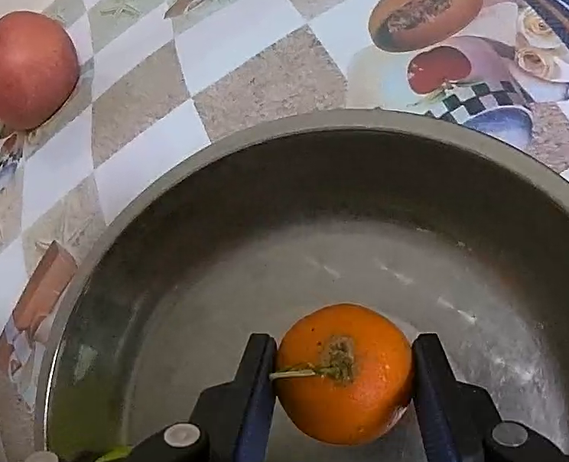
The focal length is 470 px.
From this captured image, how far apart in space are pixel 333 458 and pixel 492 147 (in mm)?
118

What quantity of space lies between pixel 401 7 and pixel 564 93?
0.274 ft

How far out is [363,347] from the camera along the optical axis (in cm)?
10.9

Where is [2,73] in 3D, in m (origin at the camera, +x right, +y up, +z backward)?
(-0.187, 0.100, -0.255)

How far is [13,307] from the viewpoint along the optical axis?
0.803 ft

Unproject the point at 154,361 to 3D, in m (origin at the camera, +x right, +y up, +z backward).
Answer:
(-0.056, -0.054, -0.187)

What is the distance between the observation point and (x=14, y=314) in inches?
9.58

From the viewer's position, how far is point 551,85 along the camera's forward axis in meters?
0.16

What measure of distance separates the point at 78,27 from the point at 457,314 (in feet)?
1.17

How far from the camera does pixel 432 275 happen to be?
0.486 feet

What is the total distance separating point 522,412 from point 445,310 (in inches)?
1.65

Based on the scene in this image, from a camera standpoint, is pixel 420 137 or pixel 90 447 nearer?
pixel 420 137

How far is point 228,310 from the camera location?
0.18 meters

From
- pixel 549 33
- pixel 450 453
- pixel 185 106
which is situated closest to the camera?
pixel 450 453

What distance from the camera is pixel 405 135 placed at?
143 millimetres

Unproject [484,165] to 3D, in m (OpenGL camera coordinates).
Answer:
(0.060, 0.020, -0.131)

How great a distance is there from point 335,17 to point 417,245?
0.12 m

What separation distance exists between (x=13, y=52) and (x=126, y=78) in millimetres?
85

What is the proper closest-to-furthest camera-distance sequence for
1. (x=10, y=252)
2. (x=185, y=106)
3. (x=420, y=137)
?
(x=420, y=137)
(x=185, y=106)
(x=10, y=252)

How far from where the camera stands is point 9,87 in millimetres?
259

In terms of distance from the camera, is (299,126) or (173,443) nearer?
(173,443)

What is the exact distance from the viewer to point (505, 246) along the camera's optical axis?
0.14m

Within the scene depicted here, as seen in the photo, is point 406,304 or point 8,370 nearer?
point 406,304
